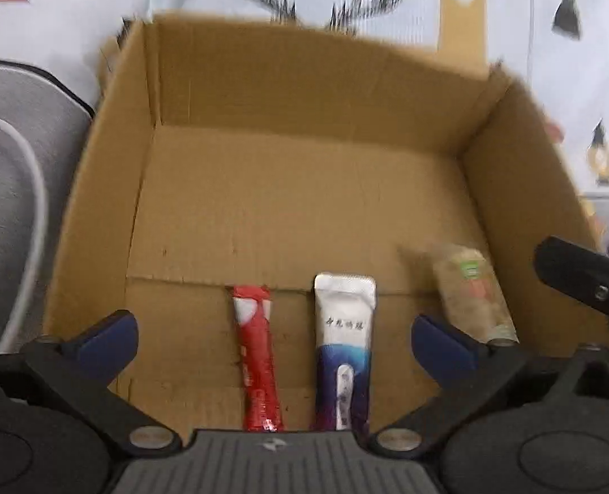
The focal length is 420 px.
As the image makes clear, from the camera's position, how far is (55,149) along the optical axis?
167 millimetres

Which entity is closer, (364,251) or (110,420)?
(110,420)

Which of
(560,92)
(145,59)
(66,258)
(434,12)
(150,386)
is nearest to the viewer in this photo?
(66,258)

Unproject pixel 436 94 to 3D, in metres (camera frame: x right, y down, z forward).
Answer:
(0.102, -0.114, 0.294)

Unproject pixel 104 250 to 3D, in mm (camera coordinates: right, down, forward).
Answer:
(-102, 3, 199)

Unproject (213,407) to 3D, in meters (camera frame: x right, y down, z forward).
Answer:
(-0.051, 0.093, 0.226)

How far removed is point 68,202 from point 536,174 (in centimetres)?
29.2

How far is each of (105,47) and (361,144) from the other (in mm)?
215

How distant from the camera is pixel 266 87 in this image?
28.6 centimetres

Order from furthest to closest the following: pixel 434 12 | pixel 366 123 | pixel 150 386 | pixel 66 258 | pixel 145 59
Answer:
pixel 434 12, pixel 366 123, pixel 145 59, pixel 150 386, pixel 66 258

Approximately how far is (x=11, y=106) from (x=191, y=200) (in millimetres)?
147

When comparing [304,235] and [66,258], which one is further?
[304,235]

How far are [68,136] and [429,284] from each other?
0.251m

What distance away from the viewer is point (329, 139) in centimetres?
33.8

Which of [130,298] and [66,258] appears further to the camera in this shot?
[130,298]

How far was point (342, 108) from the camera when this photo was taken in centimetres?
30.8

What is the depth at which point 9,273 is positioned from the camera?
0.404ft

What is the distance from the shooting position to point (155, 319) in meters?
0.242

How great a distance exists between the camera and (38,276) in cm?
13.1

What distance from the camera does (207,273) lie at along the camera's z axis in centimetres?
26.2

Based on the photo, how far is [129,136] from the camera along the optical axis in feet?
0.762

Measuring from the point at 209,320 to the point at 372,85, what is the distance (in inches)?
7.82

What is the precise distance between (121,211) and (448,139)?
26.6cm
